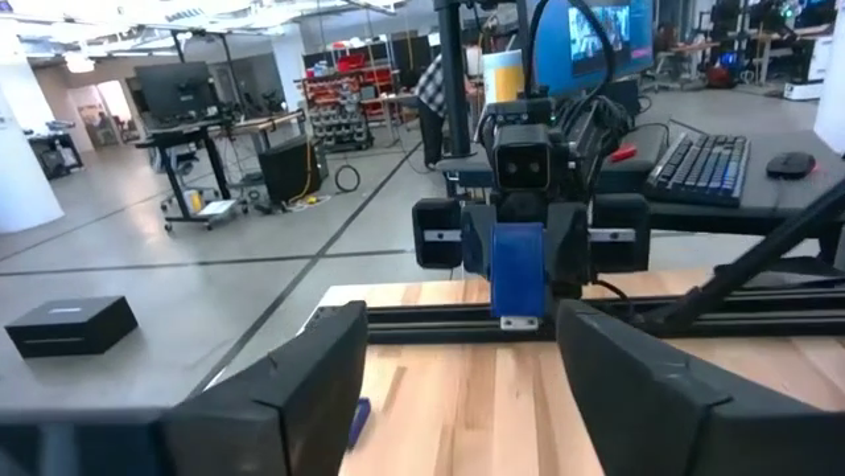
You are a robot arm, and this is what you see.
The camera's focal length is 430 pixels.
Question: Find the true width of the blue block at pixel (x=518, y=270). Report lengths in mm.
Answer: 31 millimeters.

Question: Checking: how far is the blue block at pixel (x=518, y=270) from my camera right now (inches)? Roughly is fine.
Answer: 10 inches.

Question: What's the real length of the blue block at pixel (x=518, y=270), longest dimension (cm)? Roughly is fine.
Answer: 6 centimeters.

